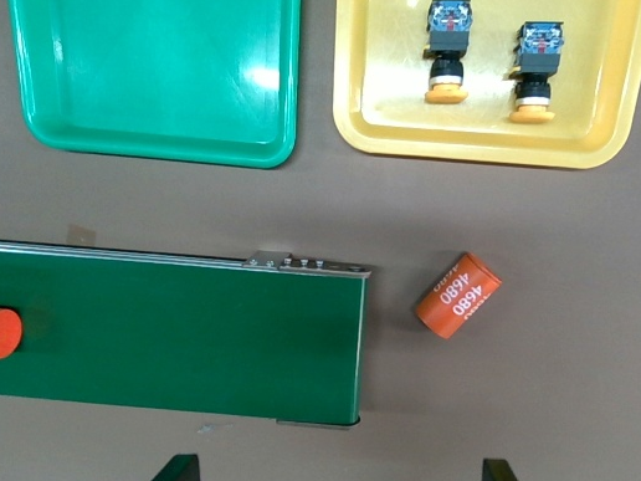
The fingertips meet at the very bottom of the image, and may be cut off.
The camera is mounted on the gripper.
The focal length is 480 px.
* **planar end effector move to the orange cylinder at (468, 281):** 10.2 cm to the right, 3.8 cm up.
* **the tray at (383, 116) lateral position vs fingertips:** 2.0 cm to the right.
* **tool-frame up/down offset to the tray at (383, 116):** 19.4 cm up.
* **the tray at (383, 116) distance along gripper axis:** 31.3 cm.
